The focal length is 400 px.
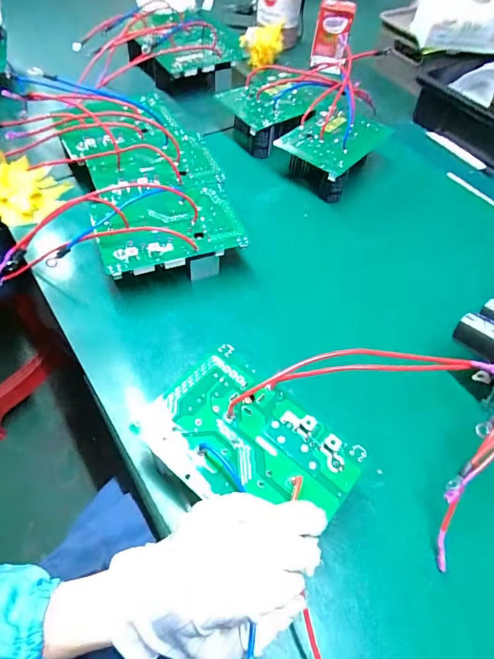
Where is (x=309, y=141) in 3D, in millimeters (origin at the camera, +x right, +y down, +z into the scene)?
(90, -272, 585)

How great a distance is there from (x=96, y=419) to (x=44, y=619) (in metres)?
0.892

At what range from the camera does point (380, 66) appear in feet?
2.642

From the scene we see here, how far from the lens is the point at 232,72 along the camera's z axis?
2.597 ft

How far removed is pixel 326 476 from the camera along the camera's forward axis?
1.006 ft

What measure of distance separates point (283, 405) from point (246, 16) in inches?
45.04

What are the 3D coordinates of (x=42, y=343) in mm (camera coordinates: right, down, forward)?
(-526, 37, 1039)

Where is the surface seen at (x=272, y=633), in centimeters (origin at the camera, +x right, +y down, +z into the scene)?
(1.6, 18.8, 24.9)

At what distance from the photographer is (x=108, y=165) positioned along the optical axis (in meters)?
0.512

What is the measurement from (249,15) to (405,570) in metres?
1.247

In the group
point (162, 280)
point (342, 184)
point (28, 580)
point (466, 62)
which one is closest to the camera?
point (28, 580)

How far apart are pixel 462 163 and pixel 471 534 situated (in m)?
0.604

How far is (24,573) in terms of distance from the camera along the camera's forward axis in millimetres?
307

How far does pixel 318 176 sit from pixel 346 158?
0.044 metres

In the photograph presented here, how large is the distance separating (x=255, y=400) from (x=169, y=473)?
96 millimetres

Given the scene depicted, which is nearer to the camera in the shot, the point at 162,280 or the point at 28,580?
the point at 28,580

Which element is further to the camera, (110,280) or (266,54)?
(266,54)

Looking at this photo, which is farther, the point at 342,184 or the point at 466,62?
the point at 466,62

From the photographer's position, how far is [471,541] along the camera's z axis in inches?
13.48

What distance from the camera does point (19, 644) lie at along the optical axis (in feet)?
0.875

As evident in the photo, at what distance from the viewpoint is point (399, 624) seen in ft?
1.003

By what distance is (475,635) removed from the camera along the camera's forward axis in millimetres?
306

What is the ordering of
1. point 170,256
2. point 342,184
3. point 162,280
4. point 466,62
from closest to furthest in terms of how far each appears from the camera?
point 170,256, point 162,280, point 342,184, point 466,62
